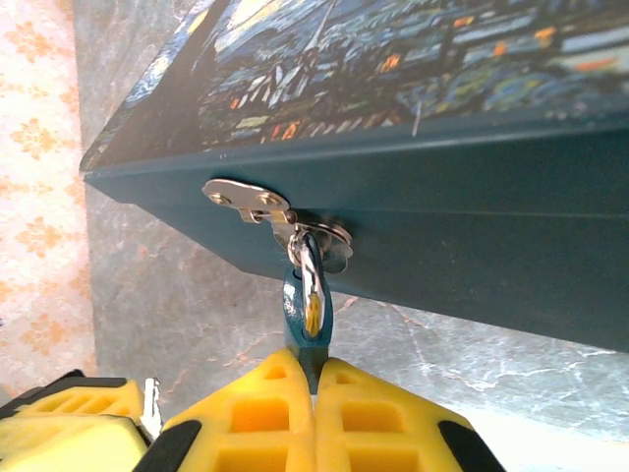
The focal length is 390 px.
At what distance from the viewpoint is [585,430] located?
0.142m

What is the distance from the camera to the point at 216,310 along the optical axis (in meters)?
0.306

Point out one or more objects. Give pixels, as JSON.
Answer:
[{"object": "hasp", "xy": [247, 195]}]

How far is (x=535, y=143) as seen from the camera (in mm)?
42

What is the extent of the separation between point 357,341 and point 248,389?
0.146 meters

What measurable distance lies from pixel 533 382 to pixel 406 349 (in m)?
0.057

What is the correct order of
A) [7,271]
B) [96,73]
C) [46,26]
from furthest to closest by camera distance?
[46,26], [7,271], [96,73]

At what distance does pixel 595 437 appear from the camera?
14.0 centimetres

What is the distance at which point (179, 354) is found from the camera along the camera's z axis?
0.350 metres

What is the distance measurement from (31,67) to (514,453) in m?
0.720

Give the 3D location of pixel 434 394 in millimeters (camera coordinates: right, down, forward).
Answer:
(56, 77, 182)

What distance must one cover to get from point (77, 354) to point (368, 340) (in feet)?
1.831

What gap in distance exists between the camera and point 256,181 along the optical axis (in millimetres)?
75

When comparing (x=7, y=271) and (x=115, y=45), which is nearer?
(x=115, y=45)

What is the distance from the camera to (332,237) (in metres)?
0.083

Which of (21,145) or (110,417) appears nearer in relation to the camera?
(110,417)

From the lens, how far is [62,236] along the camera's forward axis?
1.883ft

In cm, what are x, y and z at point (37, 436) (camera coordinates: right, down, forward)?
(-8.6, 6.2, 11.7)
